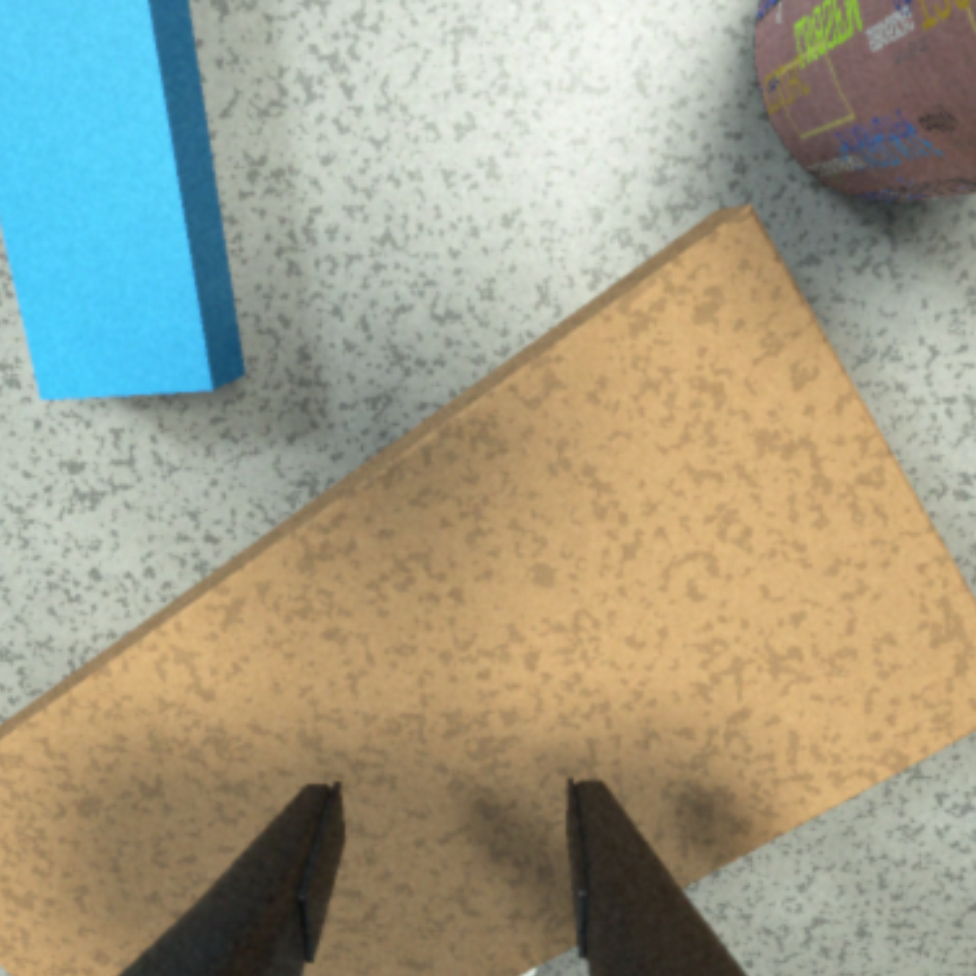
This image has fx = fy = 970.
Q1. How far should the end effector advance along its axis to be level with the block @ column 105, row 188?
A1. roughly 41 mm

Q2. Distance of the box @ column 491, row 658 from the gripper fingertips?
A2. roughly 31 mm

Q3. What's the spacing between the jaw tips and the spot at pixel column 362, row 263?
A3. roughly 102 mm

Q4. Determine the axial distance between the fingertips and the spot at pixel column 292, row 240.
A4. roughly 61 mm

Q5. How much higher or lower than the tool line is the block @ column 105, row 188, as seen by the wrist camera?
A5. 92 mm up

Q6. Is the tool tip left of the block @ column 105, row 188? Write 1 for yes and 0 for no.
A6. 0

